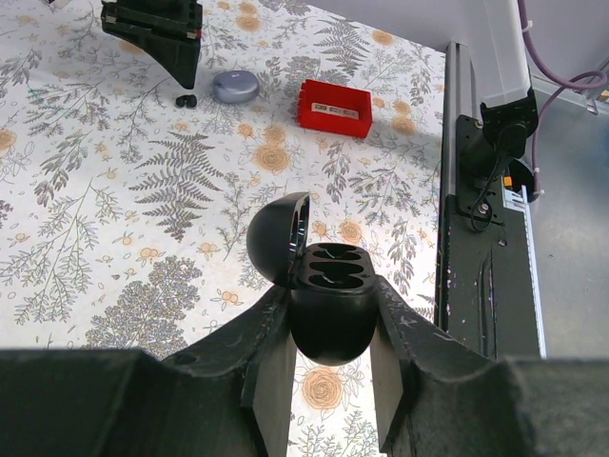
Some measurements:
**Question:** Is the spot at pixel [437, 70] more in the foreground than the spot at pixel [318, 122]? True or false?
**Answer:** False.

**Question:** what depth is the spot at pixel [513, 321] at
**Answer:** Roughly 47.3 cm.

**Question:** What's the camera's distance to the spot at pixel [282, 380]?
**Answer:** Roughly 9.6 cm.

